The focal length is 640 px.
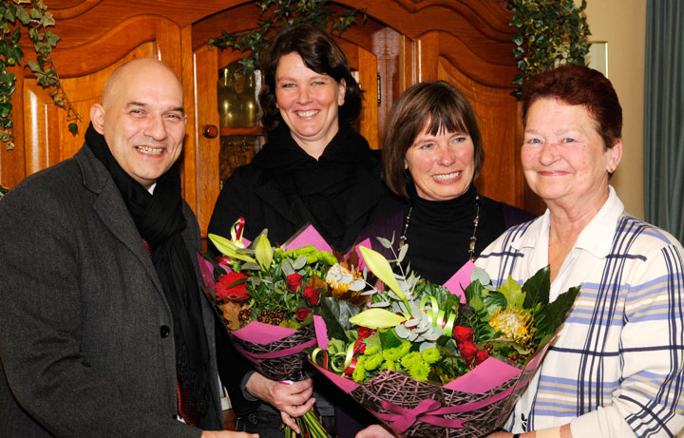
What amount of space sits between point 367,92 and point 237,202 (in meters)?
1.18

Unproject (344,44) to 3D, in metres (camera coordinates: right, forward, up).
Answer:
(0.01, 3.20, 0.87)

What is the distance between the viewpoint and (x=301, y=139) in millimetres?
2502

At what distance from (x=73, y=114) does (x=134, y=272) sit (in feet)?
3.68

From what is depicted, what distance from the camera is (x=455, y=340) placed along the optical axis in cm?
130

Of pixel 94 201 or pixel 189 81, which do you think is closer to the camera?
pixel 94 201

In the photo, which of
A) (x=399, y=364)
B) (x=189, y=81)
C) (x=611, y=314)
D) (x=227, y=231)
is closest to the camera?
(x=399, y=364)

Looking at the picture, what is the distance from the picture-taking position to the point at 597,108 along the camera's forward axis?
1601mm

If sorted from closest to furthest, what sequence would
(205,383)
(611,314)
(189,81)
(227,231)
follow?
(611,314) → (205,383) → (227,231) → (189,81)

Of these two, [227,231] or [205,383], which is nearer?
[205,383]

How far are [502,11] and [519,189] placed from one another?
3.09 feet

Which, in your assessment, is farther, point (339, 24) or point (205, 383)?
point (339, 24)

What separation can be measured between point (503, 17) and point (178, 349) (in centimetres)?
247

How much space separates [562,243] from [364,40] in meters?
1.83

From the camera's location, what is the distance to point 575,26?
3479 mm

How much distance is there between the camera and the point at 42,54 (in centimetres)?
244

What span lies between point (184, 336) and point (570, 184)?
1.16m

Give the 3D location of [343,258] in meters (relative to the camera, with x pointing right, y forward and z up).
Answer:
(0.00, 1.68, -0.10)

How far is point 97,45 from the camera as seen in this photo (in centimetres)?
257

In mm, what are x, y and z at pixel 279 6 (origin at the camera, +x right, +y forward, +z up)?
(-284, 2932, 973)

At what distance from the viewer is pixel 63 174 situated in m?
1.73

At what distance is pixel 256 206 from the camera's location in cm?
235

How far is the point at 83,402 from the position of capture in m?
1.52
